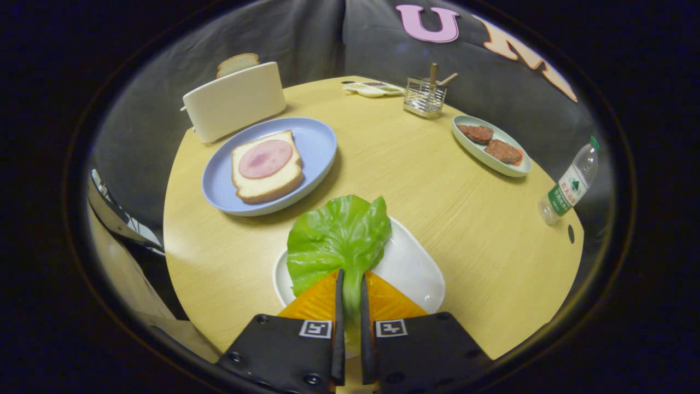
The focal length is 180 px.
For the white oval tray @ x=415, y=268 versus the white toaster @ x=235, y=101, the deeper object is the white toaster.
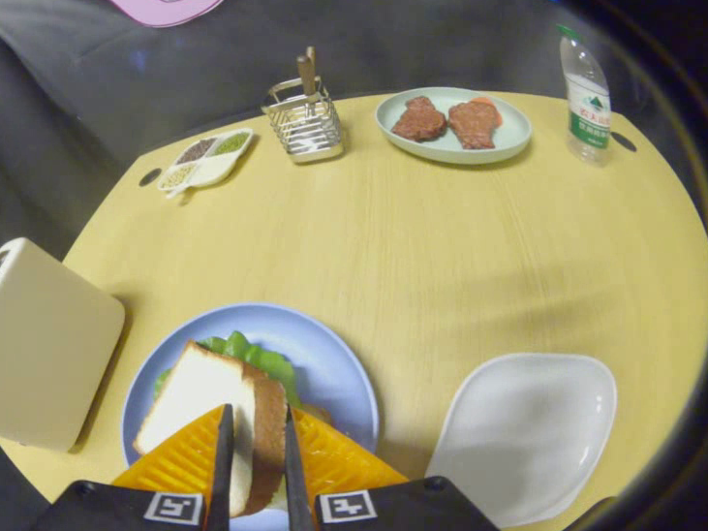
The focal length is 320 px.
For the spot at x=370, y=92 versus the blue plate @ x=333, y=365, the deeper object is the spot at x=370, y=92.
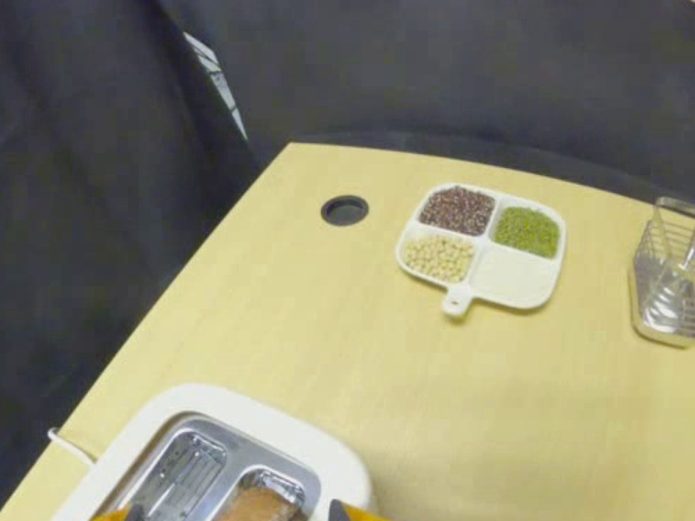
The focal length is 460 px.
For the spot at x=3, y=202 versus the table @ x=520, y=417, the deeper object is the spot at x=3, y=202.
